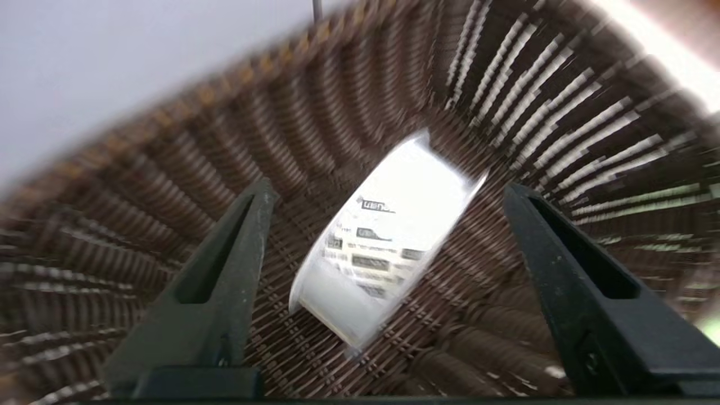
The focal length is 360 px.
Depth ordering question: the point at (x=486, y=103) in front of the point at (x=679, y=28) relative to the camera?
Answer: yes
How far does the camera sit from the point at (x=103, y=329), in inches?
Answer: 6.5
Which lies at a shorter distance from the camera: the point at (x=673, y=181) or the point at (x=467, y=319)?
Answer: point at (x=673, y=181)
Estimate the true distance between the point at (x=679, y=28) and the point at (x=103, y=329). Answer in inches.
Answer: 19.2
